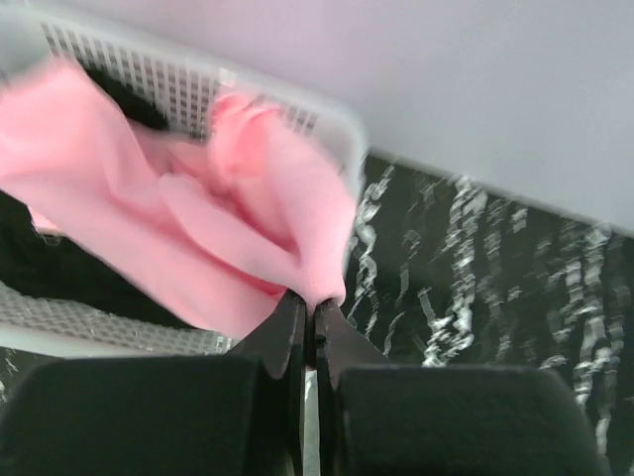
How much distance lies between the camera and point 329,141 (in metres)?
0.378

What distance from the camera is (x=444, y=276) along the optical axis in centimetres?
47.8

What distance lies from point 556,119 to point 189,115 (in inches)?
13.85

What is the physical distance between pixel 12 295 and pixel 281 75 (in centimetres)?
30.9

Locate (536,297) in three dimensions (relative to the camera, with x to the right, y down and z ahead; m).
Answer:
(0.288, 0.073, 0.506)

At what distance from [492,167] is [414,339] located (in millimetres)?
227

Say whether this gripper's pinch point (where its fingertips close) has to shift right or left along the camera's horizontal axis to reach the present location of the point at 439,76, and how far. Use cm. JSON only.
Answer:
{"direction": "right", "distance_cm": 10.3}

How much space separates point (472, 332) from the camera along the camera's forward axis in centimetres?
47.7

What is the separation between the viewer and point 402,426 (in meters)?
0.031

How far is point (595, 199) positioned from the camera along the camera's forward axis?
0.490 m

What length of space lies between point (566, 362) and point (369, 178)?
13.97 inches

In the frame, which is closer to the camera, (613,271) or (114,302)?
(114,302)

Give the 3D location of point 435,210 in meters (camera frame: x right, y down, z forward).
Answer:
(0.148, -0.039, 0.487)

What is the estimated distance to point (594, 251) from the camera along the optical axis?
0.538 m

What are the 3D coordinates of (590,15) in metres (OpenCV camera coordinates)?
(0.167, -0.138, 0.234)

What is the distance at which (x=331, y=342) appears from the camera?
0.092 metres

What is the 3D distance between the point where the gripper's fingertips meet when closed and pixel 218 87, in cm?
27.4

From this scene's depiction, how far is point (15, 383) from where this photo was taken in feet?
1.179

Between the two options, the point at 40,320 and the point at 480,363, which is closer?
the point at 40,320

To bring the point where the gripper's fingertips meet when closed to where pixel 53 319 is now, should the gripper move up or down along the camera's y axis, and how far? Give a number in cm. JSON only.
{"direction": "down", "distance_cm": 4.5}

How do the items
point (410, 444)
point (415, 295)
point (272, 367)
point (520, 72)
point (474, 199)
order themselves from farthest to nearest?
point (474, 199), point (415, 295), point (520, 72), point (272, 367), point (410, 444)

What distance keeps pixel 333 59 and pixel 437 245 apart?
10.22 inches

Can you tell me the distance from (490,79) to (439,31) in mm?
70

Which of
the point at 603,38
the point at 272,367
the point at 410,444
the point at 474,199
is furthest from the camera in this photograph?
the point at 474,199

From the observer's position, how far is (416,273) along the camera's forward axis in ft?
1.542

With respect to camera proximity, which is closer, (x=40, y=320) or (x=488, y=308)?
(x=40, y=320)

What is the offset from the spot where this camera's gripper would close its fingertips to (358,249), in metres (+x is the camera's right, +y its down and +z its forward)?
(0.049, -0.010, 0.307)
